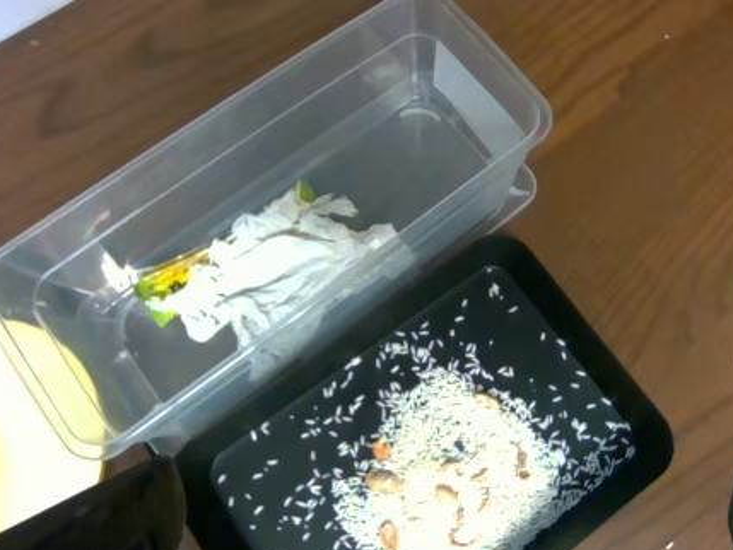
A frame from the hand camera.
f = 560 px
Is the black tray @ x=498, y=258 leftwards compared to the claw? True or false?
false
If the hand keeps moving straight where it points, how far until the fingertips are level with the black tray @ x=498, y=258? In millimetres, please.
roughly 313 millimetres
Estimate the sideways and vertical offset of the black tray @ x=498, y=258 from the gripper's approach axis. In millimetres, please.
right: 33 millimetres; down: 67 millimetres
